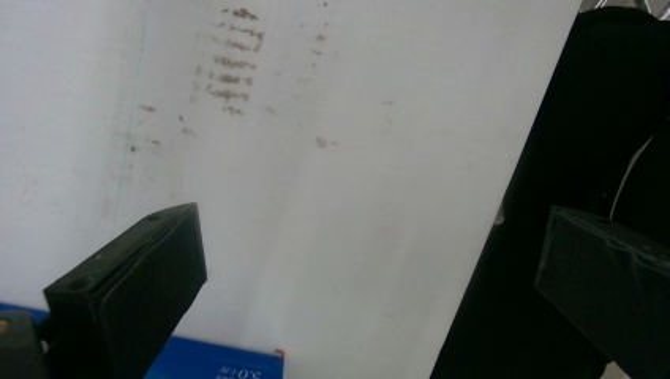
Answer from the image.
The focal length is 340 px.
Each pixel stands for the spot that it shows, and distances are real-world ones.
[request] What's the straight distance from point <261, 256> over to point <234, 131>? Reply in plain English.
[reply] A straight line from point <261, 256> to point <234, 131> would be 0.101 m long.
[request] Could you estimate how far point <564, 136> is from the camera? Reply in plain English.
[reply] Seen from the camera, point <564, 136> lies at a depth of 0.315 m.
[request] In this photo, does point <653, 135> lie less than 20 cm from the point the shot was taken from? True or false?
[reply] False.
